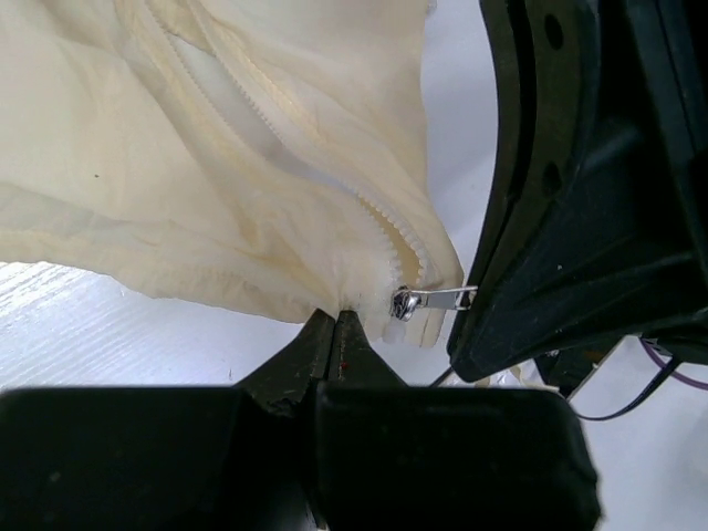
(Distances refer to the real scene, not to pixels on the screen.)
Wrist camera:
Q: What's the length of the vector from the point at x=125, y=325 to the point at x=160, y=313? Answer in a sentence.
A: The 3D distance between the point at x=125, y=325 and the point at x=160, y=313 comes to 2.0 cm.
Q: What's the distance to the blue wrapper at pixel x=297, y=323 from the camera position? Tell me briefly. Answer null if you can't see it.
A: null
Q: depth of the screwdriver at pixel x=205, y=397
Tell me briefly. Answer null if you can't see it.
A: null
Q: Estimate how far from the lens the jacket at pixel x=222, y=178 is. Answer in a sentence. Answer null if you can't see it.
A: The jacket at pixel x=222, y=178 has a depth from the camera of 23.4 cm.
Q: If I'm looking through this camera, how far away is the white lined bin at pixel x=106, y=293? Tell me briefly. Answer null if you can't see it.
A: null
